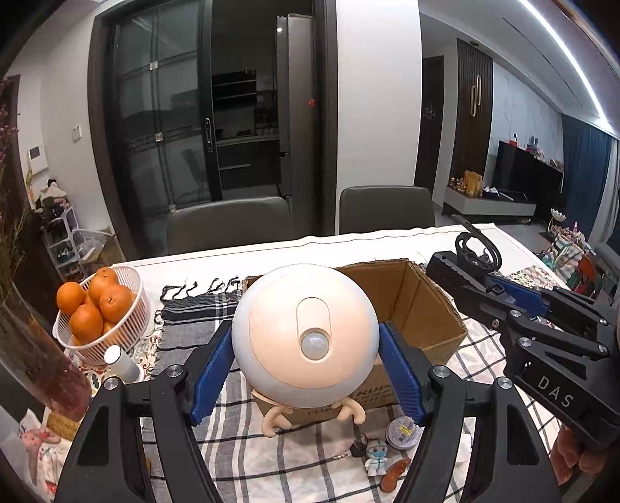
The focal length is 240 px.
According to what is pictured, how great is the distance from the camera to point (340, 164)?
136.6 cm

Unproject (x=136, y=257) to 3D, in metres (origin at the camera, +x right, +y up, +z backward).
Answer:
(-1.309, 0.043, -1.495)

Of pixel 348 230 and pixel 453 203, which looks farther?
pixel 453 203

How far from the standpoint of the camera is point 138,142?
109.3 centimetres

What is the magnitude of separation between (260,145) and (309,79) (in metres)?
1.89

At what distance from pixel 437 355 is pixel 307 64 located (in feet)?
5.49

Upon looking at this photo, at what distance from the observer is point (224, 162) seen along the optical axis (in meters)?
2.95

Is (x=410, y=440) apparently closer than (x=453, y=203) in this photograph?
Yes

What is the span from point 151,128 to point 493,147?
3619mm

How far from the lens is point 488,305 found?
108 mm

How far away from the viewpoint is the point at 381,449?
214 millimetres

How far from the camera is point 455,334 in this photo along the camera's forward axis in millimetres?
226

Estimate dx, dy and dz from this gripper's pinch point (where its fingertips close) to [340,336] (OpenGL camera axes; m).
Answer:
(0.014, 0.005, 0.036)

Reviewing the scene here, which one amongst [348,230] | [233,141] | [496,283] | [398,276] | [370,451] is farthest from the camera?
[233,141]

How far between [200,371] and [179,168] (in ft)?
5.14

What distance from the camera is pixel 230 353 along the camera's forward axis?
0.335ft

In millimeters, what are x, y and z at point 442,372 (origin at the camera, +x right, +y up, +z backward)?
(50, -40, -71)

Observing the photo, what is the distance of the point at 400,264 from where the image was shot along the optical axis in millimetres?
322

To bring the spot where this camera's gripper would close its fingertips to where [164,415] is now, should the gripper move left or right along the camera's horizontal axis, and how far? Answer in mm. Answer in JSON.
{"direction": "left", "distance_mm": 43}

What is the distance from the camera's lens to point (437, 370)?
0.236 feet

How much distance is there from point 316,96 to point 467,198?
1909 mm

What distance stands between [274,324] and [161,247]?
1838mm

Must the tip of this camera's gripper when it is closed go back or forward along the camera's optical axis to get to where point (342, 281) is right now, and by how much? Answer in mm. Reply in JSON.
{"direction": "back", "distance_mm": 22}

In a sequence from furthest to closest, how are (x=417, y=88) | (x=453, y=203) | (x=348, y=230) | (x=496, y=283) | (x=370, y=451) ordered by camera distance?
1. (x=453, y=203)
2. (x=417, y=88)
3. (x=348, y=230)
4. (x=370, y=451)
5. (x=496, y=283)

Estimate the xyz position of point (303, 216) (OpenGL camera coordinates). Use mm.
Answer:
(-31, 359, -1782)

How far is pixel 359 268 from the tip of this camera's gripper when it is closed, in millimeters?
197

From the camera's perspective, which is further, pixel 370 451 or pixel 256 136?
pixel 256 136
